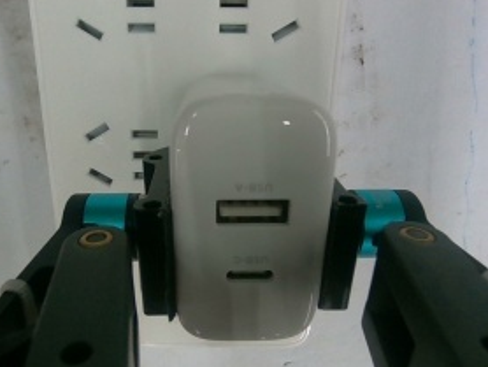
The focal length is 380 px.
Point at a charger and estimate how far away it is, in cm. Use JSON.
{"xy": [253, 139], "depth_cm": 7.9}
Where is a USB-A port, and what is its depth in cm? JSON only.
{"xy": [236, 211], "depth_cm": 8.4}
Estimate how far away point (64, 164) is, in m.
0.12
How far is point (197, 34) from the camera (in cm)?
10.5
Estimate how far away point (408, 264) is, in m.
0.07
